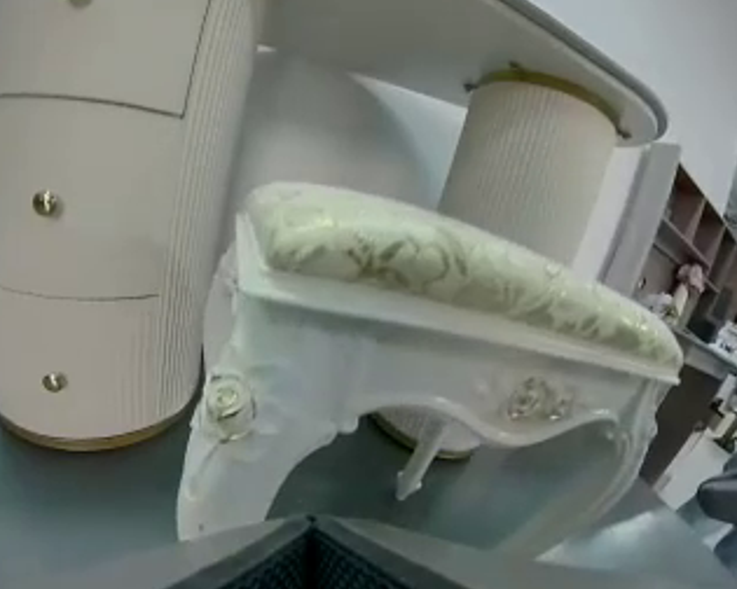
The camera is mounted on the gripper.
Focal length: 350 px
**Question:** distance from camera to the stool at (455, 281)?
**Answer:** 5.8 in.

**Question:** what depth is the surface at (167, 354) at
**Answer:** 17.9 in.

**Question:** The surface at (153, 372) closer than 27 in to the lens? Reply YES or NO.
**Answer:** YES.

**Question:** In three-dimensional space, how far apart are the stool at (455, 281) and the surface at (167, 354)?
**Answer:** 18.0 in.

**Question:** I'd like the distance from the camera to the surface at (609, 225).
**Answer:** 49.4 in.

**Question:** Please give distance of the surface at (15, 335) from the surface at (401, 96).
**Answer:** 37.7 in.

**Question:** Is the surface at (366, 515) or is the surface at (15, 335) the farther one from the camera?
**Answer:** The surface at (366, 515).

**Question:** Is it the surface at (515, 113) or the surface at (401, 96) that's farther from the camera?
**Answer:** The surface at (401, 96).

